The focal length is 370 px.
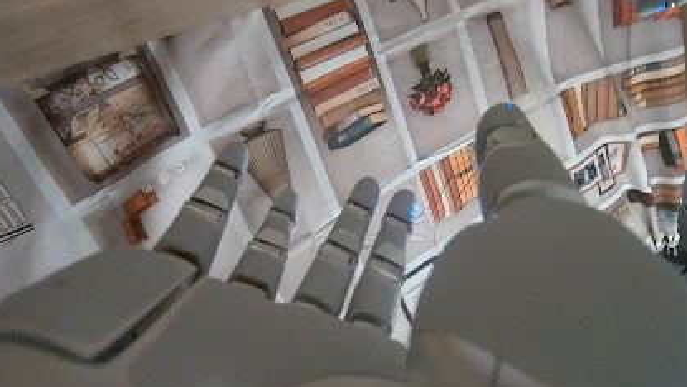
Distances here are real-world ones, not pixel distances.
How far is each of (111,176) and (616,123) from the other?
3.421ft

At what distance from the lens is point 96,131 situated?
0.464 m

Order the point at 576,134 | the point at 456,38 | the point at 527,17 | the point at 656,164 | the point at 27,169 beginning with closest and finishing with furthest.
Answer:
the point at 27,169 < the point at 456,38 < the point at 527,17 < the point at 576,134 < the point at 656,164

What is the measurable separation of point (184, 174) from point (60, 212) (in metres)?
0.153

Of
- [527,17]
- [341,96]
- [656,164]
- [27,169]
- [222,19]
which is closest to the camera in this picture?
[27,169]

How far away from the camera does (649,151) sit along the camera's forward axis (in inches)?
37.49

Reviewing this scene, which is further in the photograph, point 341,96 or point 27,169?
point 341,96

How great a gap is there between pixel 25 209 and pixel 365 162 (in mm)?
469

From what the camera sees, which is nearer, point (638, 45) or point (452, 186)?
point (452, 186)

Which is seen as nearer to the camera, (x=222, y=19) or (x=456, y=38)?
(x=222, y=19)

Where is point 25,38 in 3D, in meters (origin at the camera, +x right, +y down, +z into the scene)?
(-0.285, -0.127, 0.331)

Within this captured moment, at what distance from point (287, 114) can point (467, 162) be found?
0.366 m

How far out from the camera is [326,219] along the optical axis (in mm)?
610

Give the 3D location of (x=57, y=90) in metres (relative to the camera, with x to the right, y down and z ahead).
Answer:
(-0.346, -0.114, 0.444)

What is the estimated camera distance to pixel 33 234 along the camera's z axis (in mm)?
444

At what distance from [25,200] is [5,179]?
29mm

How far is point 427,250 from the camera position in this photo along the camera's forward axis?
701 mm

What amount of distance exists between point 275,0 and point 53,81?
296mm

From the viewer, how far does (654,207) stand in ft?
3.249

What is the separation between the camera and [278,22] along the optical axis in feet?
1.817

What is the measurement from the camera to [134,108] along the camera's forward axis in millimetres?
479

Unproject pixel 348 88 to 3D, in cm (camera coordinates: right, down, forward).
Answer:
(0.7, -15.5, 60.6)

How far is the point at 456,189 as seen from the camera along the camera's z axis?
0.718 metres
